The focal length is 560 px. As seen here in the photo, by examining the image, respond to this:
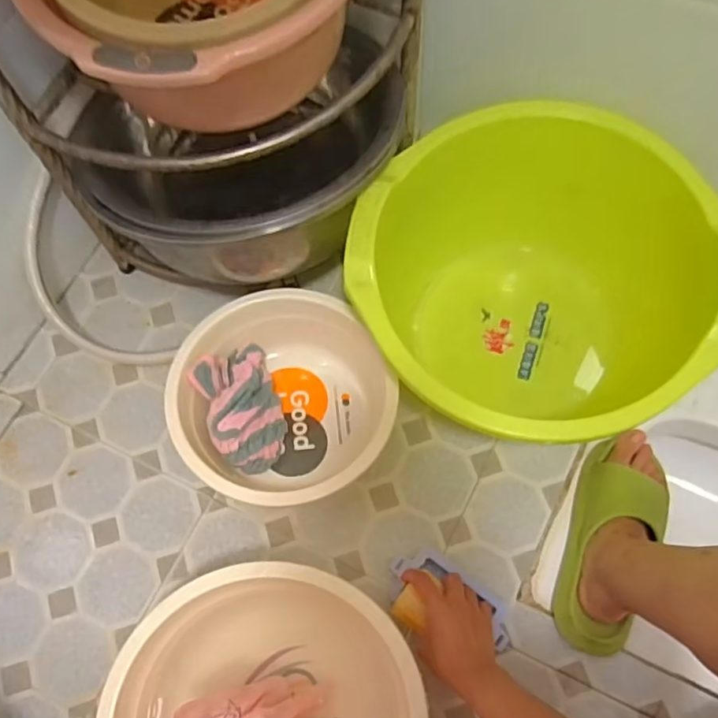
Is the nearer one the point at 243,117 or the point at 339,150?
the point at 243,117

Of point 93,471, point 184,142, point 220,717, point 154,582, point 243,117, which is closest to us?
point 220,717

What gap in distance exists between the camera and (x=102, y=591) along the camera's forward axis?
660mm

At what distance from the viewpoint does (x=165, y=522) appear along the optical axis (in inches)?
27.54

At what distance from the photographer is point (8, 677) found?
616 millimetres

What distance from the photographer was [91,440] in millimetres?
754

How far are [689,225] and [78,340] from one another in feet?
2.484

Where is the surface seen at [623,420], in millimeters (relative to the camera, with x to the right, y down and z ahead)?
(253, 64, 535)

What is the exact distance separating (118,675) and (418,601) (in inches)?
12.68

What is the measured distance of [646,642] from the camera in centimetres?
61.1

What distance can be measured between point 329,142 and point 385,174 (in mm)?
179

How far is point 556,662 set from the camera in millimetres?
602

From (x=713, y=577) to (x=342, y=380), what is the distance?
1.634ft

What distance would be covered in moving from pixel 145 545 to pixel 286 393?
0.267 metres

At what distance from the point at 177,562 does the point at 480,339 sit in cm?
49.5

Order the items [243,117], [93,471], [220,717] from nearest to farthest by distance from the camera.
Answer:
[220,717] → [243,117] → [93,471]

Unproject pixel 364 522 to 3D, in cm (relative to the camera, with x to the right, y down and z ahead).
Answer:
(0.7, 21.2, 68.8)

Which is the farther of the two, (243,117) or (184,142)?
(184,142)

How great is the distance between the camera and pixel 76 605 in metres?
0.654

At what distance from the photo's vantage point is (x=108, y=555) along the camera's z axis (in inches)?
26.81

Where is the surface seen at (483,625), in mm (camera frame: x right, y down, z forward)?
(135, 289, 559)

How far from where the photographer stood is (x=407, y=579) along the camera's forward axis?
0.608 meters

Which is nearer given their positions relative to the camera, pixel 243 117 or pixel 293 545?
pixel 243 117
